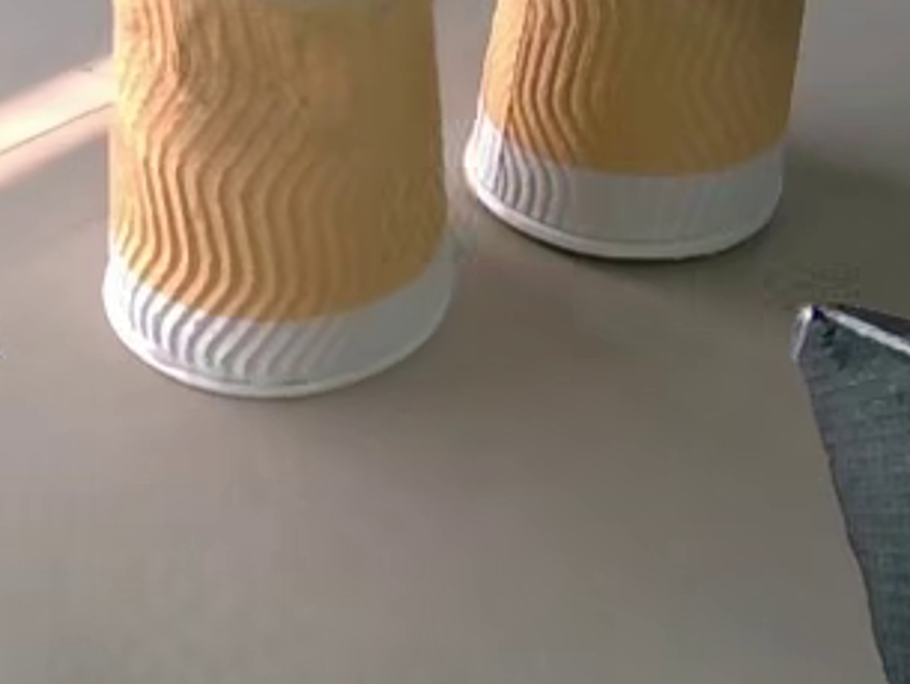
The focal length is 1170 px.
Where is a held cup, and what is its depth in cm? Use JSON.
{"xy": [634, 43], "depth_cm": 24.2}
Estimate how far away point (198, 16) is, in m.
0.199
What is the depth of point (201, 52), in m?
0.203
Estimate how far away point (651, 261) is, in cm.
27.2
